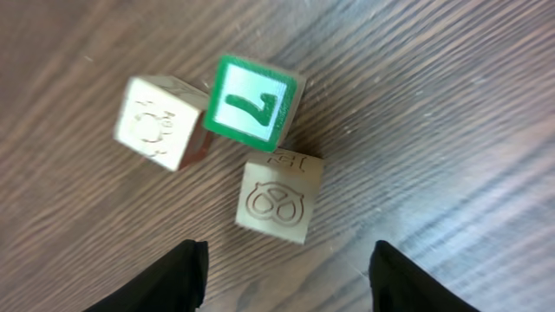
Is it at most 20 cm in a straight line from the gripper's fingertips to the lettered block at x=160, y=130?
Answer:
yes
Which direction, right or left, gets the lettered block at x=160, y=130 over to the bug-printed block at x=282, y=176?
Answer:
right
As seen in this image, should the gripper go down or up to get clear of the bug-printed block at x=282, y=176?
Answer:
down
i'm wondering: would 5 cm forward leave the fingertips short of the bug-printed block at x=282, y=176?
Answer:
no
